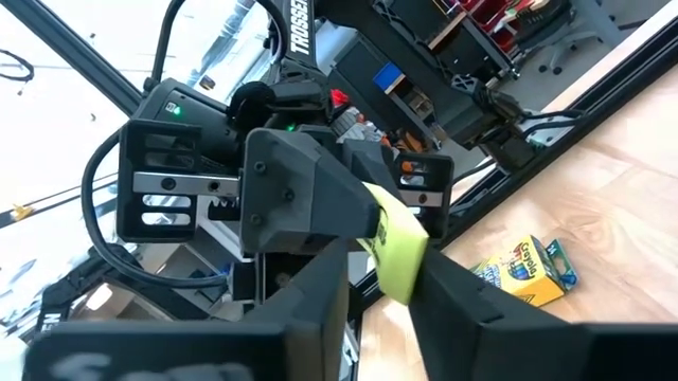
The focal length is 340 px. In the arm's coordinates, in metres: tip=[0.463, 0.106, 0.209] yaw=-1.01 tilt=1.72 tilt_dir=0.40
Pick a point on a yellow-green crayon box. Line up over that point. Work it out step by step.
Yellow-green crayon box: at (521, 270)
Where the gripper would land: (373, 250)
Error right in the image ≈ 0.051 m
Error up in the image ≈ 0.213 m (measured in the arm's xy plane; from this camera angle, the point appears below the landing spot)
Image right, in the arm's axes = (cos(yaw), sin(yaw)) = (cos(-1.01), sin(-1.01)) = (0.532, -0.847)
Image up, in the arm's axes = (-sin(yaw), cos(yaw)) = (0.847, 0.532)
Move = error right · image right + error up · image up = 0.051 · (0.532, -0.847) + 0.213 · (0.847, 0.532) = (0.208, 0.070) m
Goal = tip + move = (0.463, 0.106) + (0.208, 0.070) = (0.671, 0.176) m
Distance to move = √(0.208² + 0.070²) = 0.219 m
Lined up before the move (within 0.02 m)? 0.219 ≥ 0.02, so no
